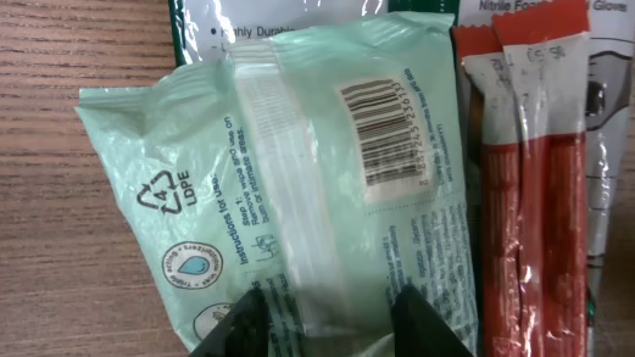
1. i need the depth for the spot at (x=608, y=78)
Approximately 10.5cm.
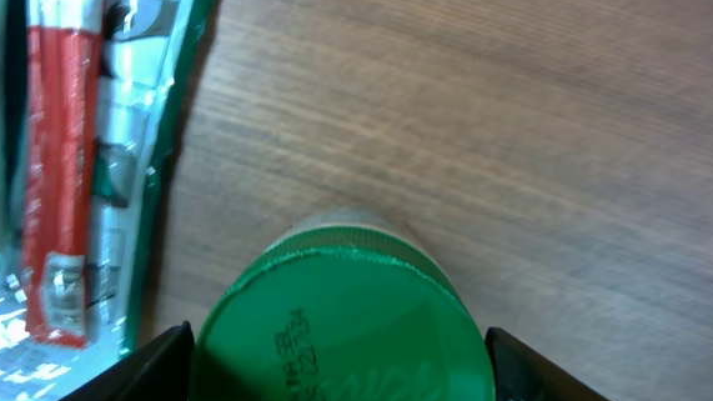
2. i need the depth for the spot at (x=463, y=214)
Approximately 16.6cm.
